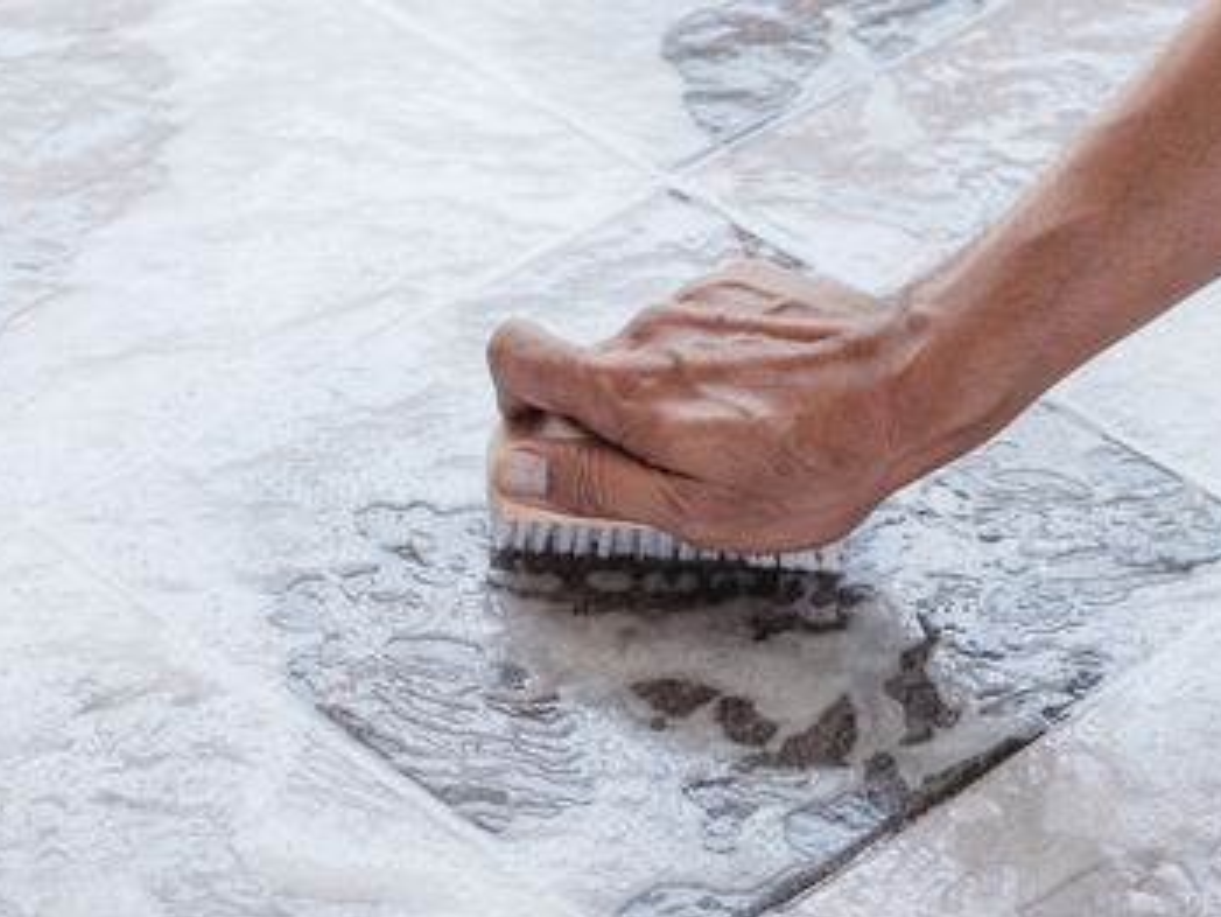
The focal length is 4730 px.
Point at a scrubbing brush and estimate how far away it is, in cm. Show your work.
Position in the image: (610, 533)
Edges: (491, 495), (837, 572)
Span in pixels = √((837 − 491)² + (572 − 495)²) = 354 px
Physical span ≈ 13.0 cm
Distance from the camera = focal length × physical span / span in pixels = 4730 × 13.0 / 354 = 173.7 cm
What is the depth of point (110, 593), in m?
1.711
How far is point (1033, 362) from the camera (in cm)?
167.5
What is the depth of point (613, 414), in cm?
171.7
